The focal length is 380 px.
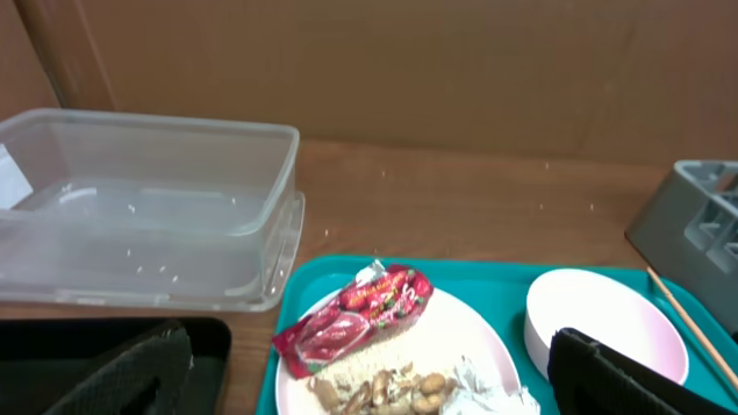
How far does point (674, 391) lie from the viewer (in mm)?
62

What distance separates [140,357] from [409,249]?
14.60 inches

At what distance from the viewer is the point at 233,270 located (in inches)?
12.88

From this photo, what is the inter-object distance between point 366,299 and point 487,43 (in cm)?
42.0

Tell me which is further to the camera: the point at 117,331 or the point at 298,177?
the point at 298,177

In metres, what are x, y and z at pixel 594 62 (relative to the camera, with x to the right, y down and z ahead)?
(0.331, -0.213, 0.548)

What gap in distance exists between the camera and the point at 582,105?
0.587 m

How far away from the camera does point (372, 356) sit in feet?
1.003

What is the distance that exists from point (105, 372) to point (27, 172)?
0.502m

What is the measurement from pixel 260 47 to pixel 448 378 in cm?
50.8

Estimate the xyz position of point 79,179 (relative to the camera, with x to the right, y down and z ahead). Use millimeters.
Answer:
(-371, -36, 481)

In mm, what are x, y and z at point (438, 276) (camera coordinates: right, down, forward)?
(73, 72, 398)

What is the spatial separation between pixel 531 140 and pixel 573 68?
4.83 inches

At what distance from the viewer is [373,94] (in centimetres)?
59.3

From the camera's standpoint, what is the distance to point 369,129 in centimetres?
62.9

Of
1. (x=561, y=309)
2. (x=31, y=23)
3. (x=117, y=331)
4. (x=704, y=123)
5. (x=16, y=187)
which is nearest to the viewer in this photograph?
(x=117, y=331)

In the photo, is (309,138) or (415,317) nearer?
(415,317)

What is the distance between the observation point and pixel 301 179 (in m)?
0.540

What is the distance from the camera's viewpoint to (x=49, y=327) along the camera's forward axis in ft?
0.935

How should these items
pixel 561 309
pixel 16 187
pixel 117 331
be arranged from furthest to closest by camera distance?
1. pixel 16 187
2. pixel 561 309
3. pixel 117 331

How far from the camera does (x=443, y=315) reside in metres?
0.344

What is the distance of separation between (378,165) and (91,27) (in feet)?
1.549
